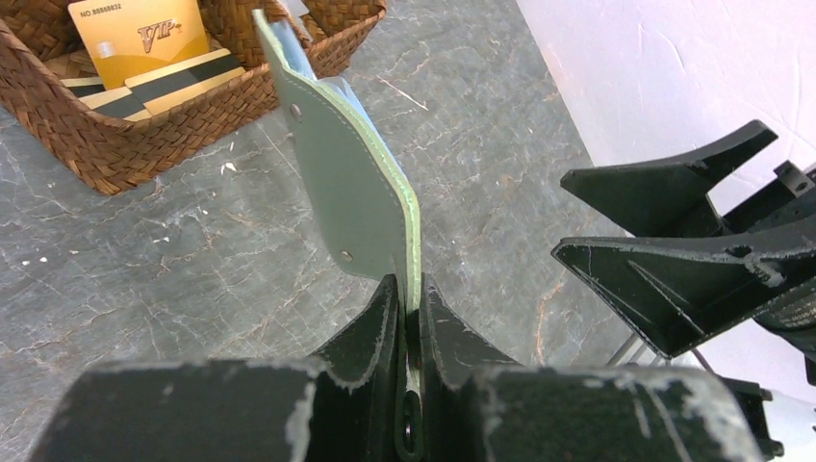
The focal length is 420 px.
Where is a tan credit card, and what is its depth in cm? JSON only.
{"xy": [177, 82], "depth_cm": 29.6}
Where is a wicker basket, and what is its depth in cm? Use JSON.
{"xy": [117, 151], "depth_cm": 21.9}
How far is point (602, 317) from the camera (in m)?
0.557
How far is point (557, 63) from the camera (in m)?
0.734
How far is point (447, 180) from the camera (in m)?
0.456
